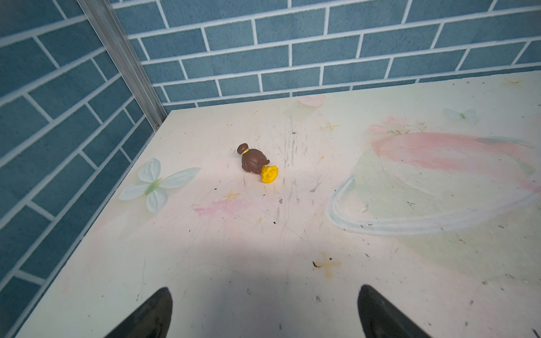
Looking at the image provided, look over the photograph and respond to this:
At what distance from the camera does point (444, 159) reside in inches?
9.58

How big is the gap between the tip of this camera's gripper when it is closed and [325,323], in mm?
93

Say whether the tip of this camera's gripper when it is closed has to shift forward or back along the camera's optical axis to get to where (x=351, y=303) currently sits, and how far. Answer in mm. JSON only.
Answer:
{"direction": "forward", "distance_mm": 64}

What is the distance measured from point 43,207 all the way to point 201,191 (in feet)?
0.658

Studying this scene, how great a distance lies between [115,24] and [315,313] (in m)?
0.509

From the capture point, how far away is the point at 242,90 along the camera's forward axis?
16.40 inches

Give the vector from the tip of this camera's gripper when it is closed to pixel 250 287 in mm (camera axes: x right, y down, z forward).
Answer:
(-11, 38, 82)

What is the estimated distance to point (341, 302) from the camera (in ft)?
0.522

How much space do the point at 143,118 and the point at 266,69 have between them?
0.959ft

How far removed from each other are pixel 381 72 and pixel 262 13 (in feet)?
0.820

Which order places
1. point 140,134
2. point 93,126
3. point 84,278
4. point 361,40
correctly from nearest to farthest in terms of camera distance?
point 84,278 < point 93,126 < point 361,40 < point 140,134

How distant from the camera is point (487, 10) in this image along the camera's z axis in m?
0.305

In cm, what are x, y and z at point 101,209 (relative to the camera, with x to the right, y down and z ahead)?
(-27.4, 3.8, 32.2)

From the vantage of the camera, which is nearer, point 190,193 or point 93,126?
point 190,193

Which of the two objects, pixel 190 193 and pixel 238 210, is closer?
pixel 238 210

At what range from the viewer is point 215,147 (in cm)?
32.4

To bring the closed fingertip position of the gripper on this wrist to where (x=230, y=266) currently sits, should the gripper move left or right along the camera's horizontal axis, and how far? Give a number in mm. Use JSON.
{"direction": "left", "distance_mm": 33}

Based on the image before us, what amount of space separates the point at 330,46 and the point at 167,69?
12.82 inches

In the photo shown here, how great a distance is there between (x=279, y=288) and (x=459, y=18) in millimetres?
480

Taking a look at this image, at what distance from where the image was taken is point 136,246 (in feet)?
0.728

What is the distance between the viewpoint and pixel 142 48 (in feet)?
1.214

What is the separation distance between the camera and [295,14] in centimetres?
32.2

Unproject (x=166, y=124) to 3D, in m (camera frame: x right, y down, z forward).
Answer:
(-0.203, -0.119, 0.398)

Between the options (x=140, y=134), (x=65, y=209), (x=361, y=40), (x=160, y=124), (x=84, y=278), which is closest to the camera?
(x=84, y=278)

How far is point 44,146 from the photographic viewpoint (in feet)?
0.820

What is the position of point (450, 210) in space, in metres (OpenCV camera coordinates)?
(0.196, 0.025, 0.198)
